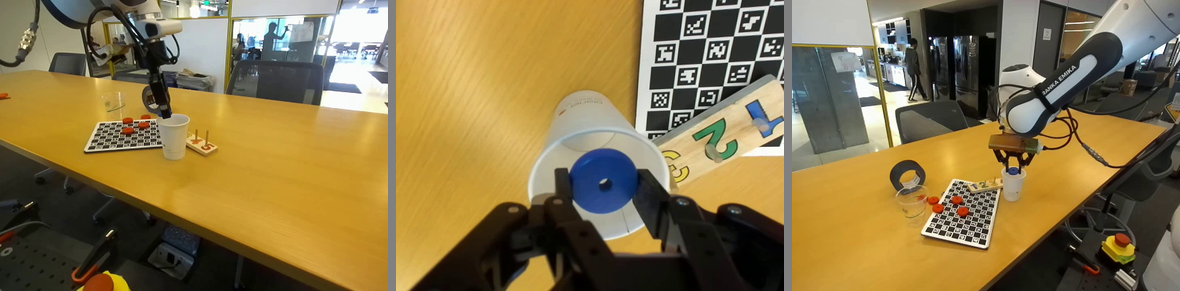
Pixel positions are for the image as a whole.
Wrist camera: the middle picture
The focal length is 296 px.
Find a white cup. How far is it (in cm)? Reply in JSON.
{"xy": [582, 113], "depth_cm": 19.9}
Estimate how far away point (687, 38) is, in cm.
23.4
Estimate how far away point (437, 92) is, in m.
0.28
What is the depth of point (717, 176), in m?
0.31
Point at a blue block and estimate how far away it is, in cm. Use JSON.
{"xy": [603, 165], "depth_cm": 15.7}
